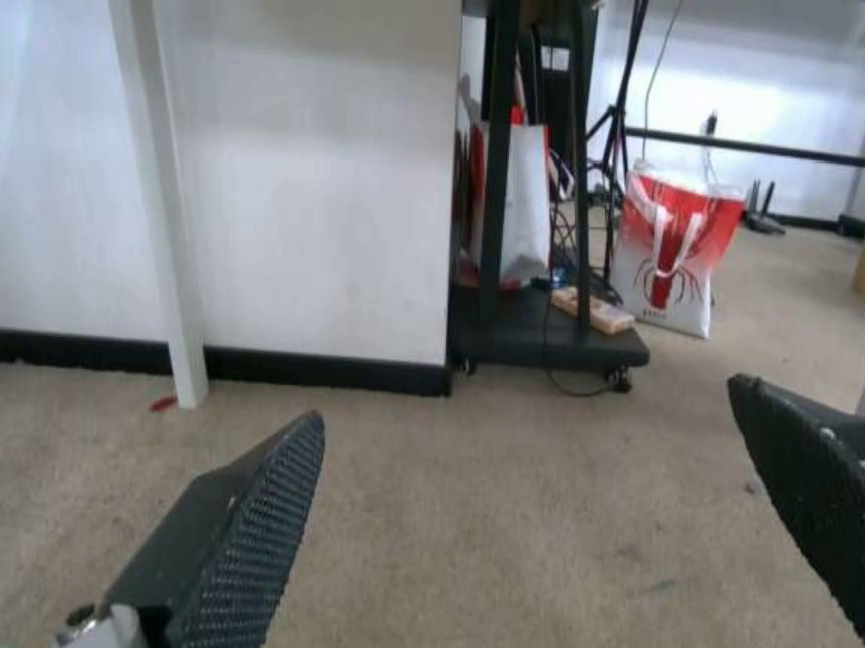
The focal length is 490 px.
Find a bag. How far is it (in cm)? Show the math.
Location: (680, 219)
Opposite edges: (618, 236), (718, 262)
Size in pixels = sqrt((718 - 618)**2 + (262 - 236)**2) = 103 px
Actual size ~ 25.2 cm
Distance from the camera = focal length * actual size / size in pixels = 490 * 25.2 / 103 = 119.9 cm
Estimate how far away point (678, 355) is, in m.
1.187
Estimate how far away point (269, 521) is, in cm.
9.0
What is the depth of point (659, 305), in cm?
129.5
